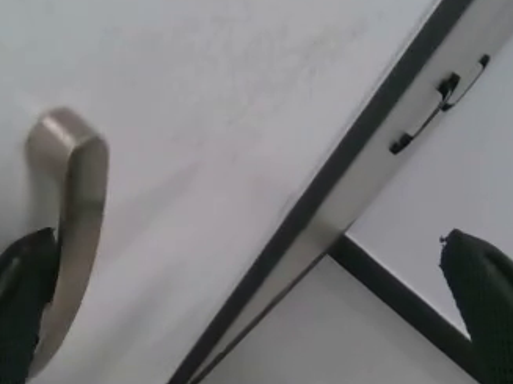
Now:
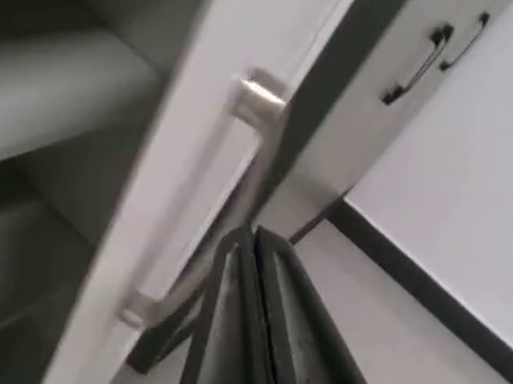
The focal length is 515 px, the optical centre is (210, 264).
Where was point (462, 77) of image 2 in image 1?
[460, 113]
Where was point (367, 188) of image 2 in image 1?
[366, 222]
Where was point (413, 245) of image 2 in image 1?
[414, 277]
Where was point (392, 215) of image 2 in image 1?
[393, 248]
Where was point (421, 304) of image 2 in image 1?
[423, 337]
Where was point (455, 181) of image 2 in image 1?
[456, 214]
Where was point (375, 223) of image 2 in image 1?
[375, 255]
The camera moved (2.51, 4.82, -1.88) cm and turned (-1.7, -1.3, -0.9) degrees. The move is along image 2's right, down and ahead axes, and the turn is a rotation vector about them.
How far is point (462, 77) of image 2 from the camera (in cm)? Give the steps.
In image 1: (460, 113)
Lens distortion: small
Corrected for the turn = (460, 113) rotated by (1.7, 1.3, 0.9) degrees = (480, 99)
Disparity in y = 99 - 77 = 22 px
Pixels from centre = 99 - 264 = -165 px
Depth = (focal length * move down - pixels from centre * move ahead) / disparity = (515 * 4.82 - (-165) * (-1.88)) / 22 = (2482.3 - 310.2) / 22 = 2172.1 / 22 = 98.7 cm
